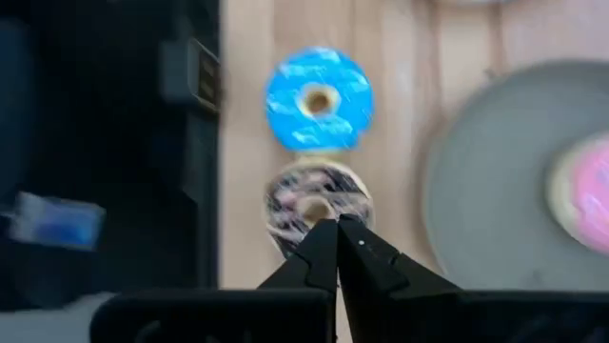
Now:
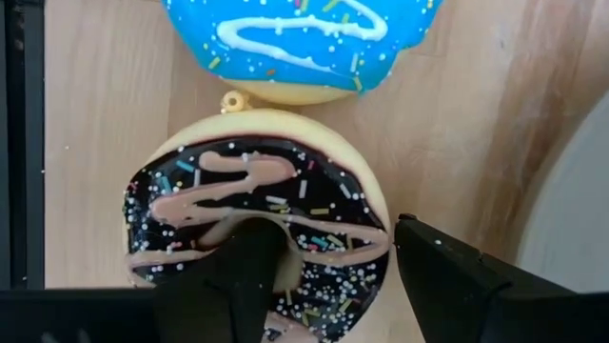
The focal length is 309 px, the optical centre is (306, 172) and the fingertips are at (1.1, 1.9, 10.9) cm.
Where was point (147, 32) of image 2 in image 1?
[261, 138]
